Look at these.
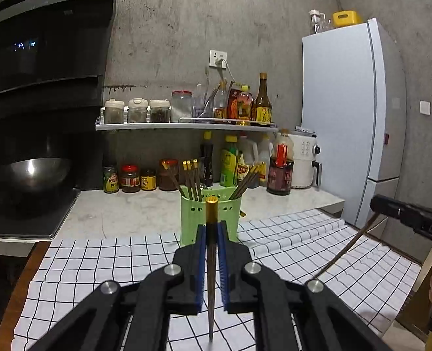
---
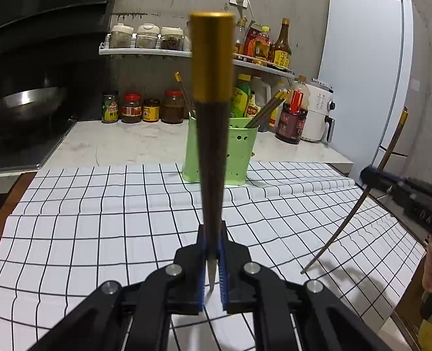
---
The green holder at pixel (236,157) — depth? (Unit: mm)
411 mm
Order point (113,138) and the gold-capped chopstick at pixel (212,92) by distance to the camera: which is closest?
the gold-capped chopstick at pixel (212,92)
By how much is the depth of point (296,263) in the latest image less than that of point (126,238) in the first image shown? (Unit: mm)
207 mm
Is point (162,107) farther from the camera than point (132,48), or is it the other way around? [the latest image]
point (162,107)
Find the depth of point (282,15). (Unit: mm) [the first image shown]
910 mm
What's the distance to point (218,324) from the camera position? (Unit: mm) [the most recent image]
174 mm
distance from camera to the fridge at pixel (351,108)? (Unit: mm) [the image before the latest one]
792 mm
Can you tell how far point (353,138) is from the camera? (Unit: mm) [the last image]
810 mm
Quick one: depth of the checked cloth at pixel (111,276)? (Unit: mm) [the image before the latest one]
321 mm
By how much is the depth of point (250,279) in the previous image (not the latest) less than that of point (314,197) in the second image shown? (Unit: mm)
376 mm
